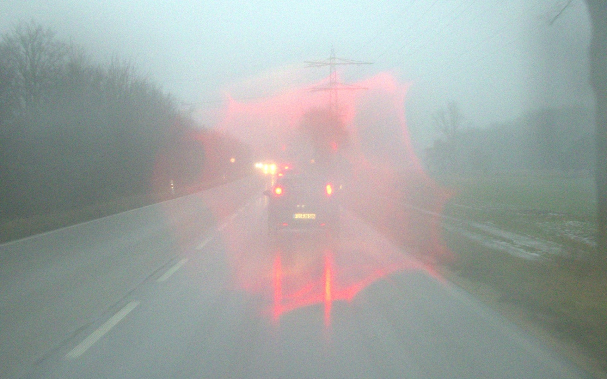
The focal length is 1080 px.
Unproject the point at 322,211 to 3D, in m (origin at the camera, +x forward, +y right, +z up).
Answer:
(23.73, 0.47, -0.57)

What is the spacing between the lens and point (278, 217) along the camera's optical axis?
23571mm

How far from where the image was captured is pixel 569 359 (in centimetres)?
929

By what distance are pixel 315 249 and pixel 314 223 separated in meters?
0.56

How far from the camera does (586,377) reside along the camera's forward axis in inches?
324

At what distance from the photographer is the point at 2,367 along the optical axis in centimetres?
829

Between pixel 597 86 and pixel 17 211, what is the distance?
25.6 metres

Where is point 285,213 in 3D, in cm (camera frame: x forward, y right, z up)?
(2371, -34, -61)

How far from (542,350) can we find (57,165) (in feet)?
116

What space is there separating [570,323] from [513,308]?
1.51 m

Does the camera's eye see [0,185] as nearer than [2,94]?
Yes

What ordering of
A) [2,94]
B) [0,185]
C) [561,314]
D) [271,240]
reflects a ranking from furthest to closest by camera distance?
[2,94]
[0,185]
[271,240]
[561,314]

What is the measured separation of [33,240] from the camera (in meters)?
23.0

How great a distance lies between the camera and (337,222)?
23.8 meters

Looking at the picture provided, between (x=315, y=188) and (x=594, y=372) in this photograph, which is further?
(x=315, y=188)

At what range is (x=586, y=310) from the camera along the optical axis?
1158 cm

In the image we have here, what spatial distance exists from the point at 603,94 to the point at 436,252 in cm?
467

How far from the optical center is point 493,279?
1545cm

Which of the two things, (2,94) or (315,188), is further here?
(2,94)

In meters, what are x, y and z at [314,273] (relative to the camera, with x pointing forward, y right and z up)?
(23.65, 0.28, -1.90)

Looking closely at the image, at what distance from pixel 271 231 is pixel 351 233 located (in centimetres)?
174

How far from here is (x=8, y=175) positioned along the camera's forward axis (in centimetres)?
3730

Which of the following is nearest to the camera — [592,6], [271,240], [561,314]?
[561,314]
